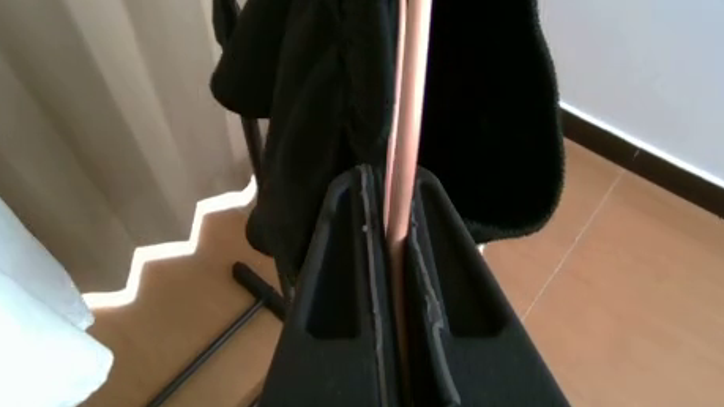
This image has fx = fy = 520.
Q: distance between pixel x=112, y=235 and pixel x=238, y=275?
A: 30.6 cm
B: 106.0 cm
C: 46.2 cm
D: 70.0 cm
Answer: A
What's the range from the camera to pixel x=199, y=393?
A: 108.6 cm
B: 230.4 cm
C: 488.8 cm
Answer: A
Can you tell if pixel x=7, y=90 is more than 50 cm away from the camera?
A: Yes
B: No
Answer: A
For this photo, is pixel x=27, y=21 or pixel x=238, y=275 closer to the camera?
A: pixel x=238, y=275
B: pixel x=27, y=21
Answer: B
Estimate the camera's range to pixel x=573, y=87.
A: 461.1 cm
B: 249.8 cm
C: 135.4 cm
Answer: C
